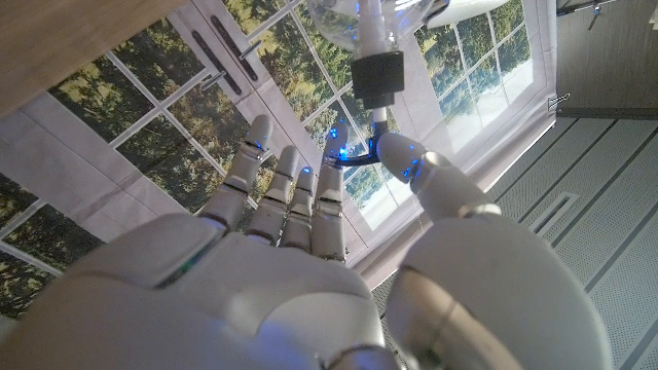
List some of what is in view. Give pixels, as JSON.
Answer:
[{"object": "black nozzle", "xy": [375, 76]}]

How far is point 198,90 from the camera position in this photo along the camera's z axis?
1.542ft

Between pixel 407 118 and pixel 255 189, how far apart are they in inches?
18.45

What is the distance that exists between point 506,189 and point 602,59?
3.280 feet

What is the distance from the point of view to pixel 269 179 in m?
0.581

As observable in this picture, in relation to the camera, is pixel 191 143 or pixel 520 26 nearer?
pixel 191 143

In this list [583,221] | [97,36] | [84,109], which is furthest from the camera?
[583,221]

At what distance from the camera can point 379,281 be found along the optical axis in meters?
0.800

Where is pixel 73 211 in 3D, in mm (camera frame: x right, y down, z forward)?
(-512, 33, 454)

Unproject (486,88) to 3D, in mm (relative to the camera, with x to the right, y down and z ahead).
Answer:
(505, -317, 755)

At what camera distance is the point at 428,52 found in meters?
0.639

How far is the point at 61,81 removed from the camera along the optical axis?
38.7 cm

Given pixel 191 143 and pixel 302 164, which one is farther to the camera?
pixel 302 164

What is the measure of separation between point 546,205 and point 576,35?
1.149m

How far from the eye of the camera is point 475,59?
27.75 inches

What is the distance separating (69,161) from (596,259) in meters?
1.898

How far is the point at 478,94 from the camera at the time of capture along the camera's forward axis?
2.455ft

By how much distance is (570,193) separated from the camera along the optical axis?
136.3 centimetres
